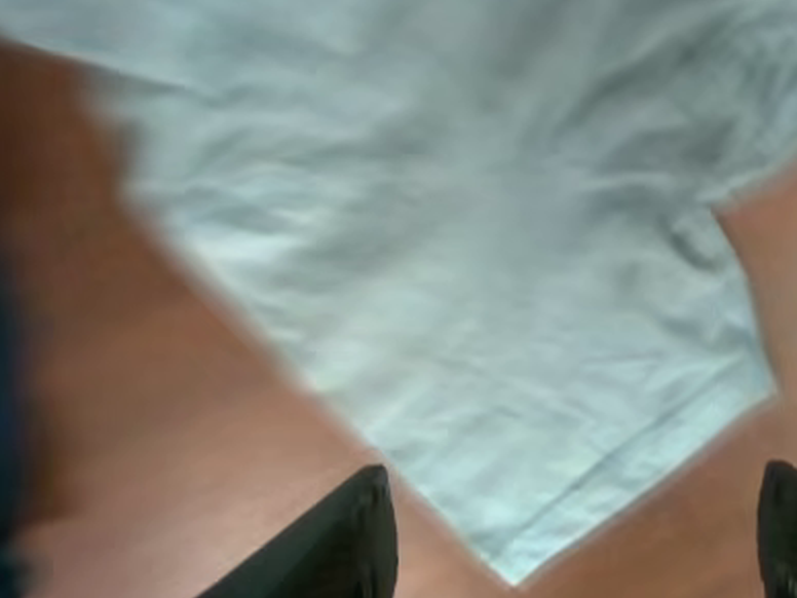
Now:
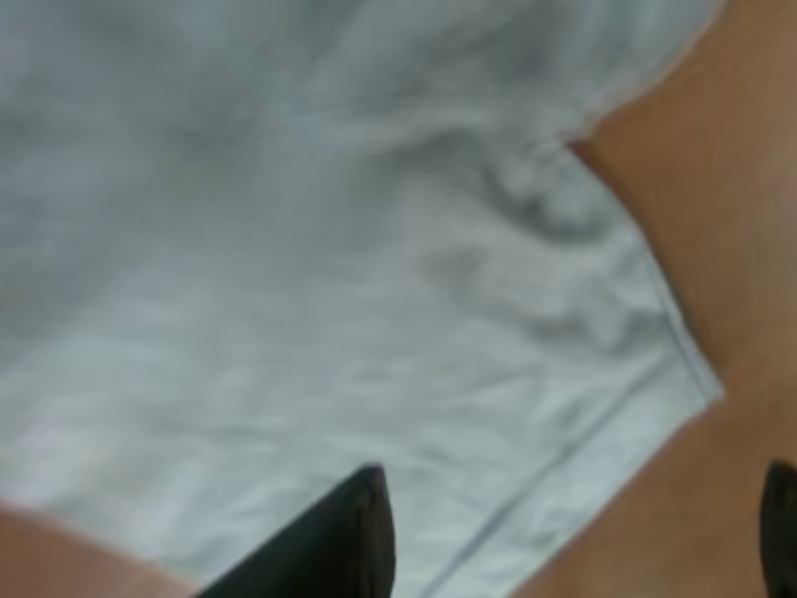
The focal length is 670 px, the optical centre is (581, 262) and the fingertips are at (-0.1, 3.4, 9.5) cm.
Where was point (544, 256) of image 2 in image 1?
[682, 274]
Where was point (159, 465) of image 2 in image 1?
[399, 377]
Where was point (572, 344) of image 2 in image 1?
[686, 338]
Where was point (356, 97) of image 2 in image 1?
[590, 158]
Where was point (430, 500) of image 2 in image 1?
[563, 438]
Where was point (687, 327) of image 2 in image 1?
[760, 340]
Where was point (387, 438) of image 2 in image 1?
[548, 386]
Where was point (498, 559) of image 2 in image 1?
[598, 493]
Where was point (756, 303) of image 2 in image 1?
out of view
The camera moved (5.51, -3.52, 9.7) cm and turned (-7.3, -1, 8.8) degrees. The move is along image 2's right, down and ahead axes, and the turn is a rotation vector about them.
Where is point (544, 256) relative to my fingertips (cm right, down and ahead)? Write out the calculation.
In image 1: (682, 274)
Lens distortion: small
Without the rotation = (682, 274) rotated by (7.3, 1, -8.8) degrees = (689, 172)
Shift in x = 689 − 544 = 145 px
Pixels from centre = 689 − 581 = 108 px
Depth = (focal length × move right − pixels from centre × move ahead) / shift = (670 × 5.51 − 108 × 9.7) / 145 = (3691.7 − 1047.6) / 145 = 2644.1 / 145 = 18.2 cm
Right of the camera = (x − centre x) × depth / focal length = (544 − 581) × 18.2 / 670 = -1.0 cm
Down from the camera = (y − centre y) × depth / focal length = (256 − 262) × 18.2 / 670 = -0.2 cm
Offset = (right, down, depth) − fingertips = (-1.0, -0.2, 18.2) − (-0.1, 3.4, 9.5) = (-0.9, -3.6, 8.7) cm
If I closed now, would that point be between the fingertips? no
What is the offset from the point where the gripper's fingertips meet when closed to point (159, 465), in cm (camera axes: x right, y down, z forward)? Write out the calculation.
In image 1: (399, 377)
Lens distortion: small
Without the rotation = (399, 377) rotated by (7.3, 1, -8.8) degrees = (427, 315)
Shift in x = 427 − 159 = 268 px
Pixels from centre = 427 − 581 = -154 px
Depth = (focal length × move right − pixels from centre × move ahead) / shift = (670 × 5.51 − (-154) × 9.7) / 268 = (3691.7 − (-1493.8)) / 268 = 5185.5 / 268 = 19.3 cm
Right of the camera ≈ -12.3 cm
Down from the camera ≈ 5.9 cm
Offset = (right, down, depth) − fingertips = (-12.3, 5.9, 19.3) − (-0.1, 3.4, 9.5) = (-12.2, 2.5, 9.8) cm
If I closed now, would that point be between the fingertips? no
